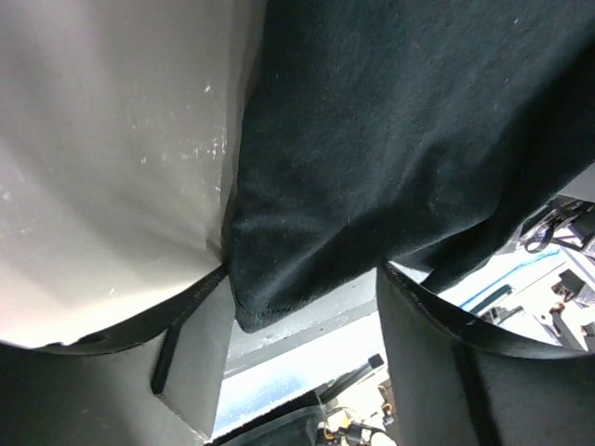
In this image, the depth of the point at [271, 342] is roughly 26 cm.
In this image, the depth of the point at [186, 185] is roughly 10 cm.
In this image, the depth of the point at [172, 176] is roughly 9 cm.
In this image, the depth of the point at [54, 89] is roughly 6 cm.
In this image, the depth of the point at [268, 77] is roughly 8 cm.
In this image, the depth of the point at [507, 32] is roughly 10 cm.
